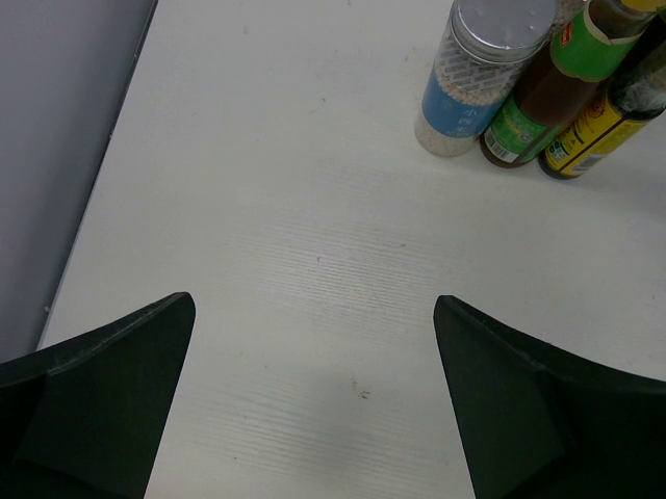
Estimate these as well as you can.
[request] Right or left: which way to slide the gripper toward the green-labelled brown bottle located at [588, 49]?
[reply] Right
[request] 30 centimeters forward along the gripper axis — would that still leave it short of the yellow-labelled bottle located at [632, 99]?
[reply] No
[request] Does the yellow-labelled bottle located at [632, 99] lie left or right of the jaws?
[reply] Right
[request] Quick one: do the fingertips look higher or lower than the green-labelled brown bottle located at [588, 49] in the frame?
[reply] Lower
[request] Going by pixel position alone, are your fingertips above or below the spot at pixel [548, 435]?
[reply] Above
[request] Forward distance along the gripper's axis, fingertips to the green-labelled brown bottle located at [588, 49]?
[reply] ~15.0 centimeters
